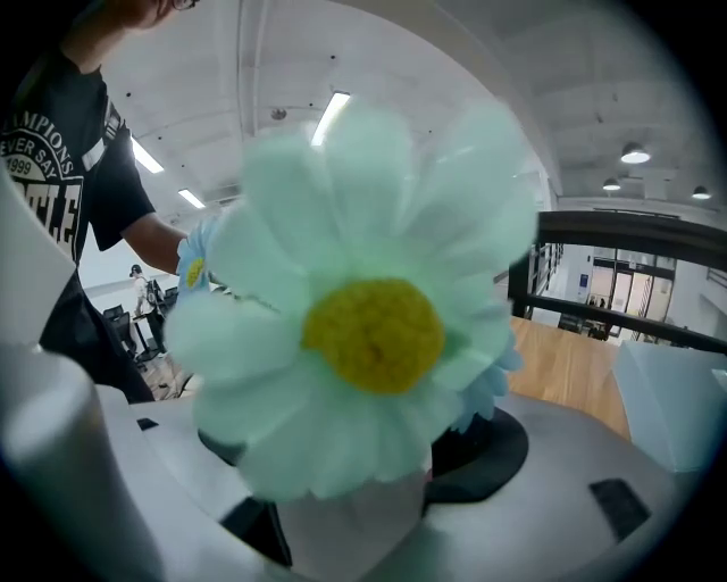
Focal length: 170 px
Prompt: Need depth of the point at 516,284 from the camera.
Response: I'd estimate 404 millimeters.

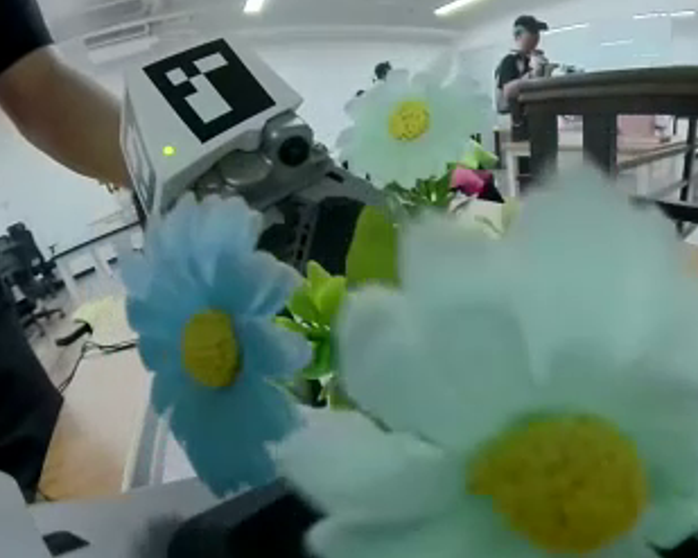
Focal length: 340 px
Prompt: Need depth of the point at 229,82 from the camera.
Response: I'd estimate 196 millimeters.

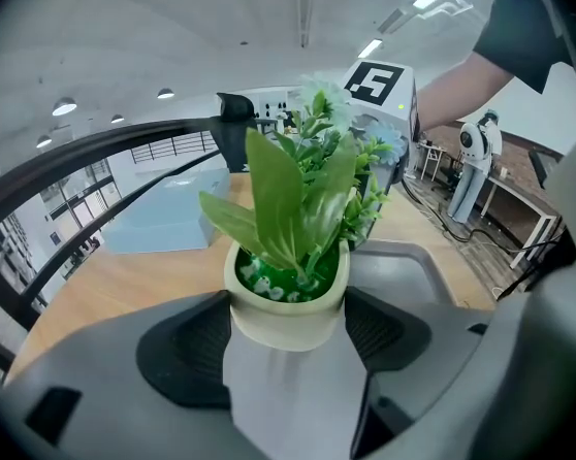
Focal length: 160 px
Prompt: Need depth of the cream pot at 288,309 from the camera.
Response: I'd estimate 76 millimeters.

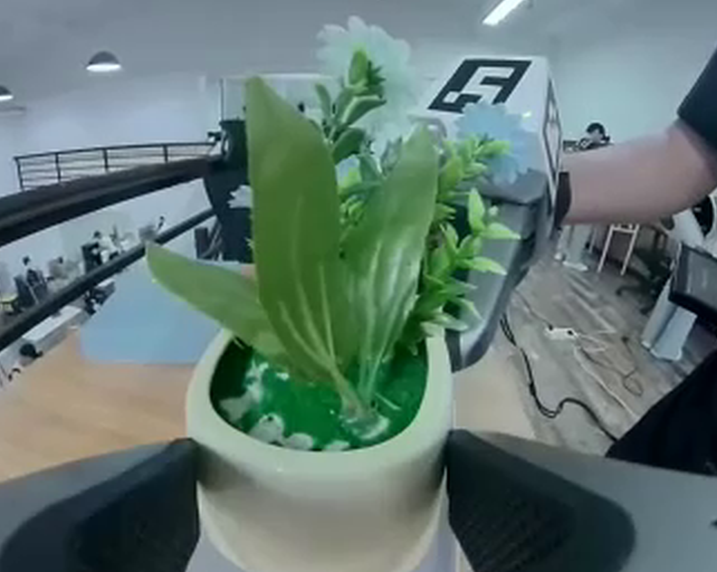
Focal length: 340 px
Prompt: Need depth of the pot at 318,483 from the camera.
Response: I'd estimate 68 millimeters.

